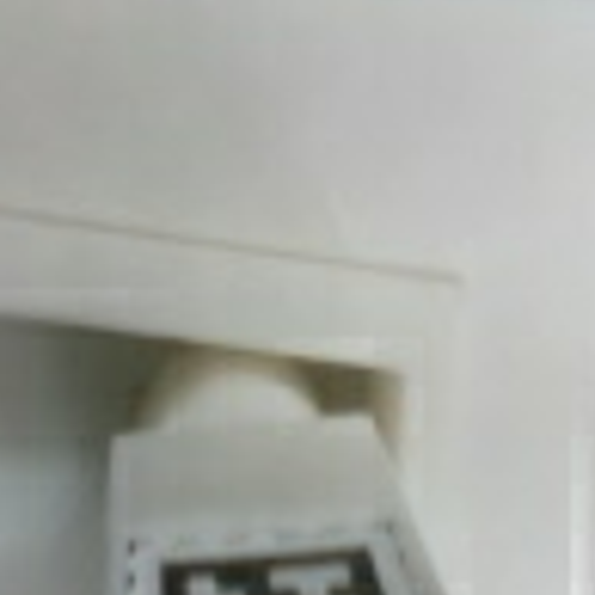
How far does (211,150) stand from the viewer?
11.5 centimetres

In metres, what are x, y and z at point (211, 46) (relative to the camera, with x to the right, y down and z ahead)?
(-0.010, -0.016, 0.113)

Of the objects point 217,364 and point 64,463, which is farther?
point 64,463

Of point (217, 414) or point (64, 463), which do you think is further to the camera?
point (64, 463)

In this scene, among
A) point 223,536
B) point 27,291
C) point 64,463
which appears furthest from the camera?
point 64,463

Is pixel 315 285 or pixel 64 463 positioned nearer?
pixel 315 285

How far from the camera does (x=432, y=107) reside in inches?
4.60

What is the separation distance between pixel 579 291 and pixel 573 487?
1.4 cm

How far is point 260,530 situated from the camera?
0.091m

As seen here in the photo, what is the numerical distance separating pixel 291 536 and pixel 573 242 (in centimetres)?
4.8

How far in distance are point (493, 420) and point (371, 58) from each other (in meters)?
0.029

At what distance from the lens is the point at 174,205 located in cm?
11.5

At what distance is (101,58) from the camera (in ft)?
0.368

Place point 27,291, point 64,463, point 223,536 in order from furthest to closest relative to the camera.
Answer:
point 64,463 > point 27,291 > point 223,536

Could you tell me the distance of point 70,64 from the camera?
0.112 metres

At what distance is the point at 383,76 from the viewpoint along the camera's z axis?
116mm

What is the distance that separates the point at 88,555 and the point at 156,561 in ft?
0.200

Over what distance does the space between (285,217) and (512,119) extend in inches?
1.09

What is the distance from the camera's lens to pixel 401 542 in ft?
0.295

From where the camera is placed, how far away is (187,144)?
0.114 meters

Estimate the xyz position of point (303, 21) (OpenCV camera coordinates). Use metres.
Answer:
(0.001, -0.018, 0.114)

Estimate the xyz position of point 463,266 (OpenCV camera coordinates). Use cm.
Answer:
(2.0, -0.2, 11.9)
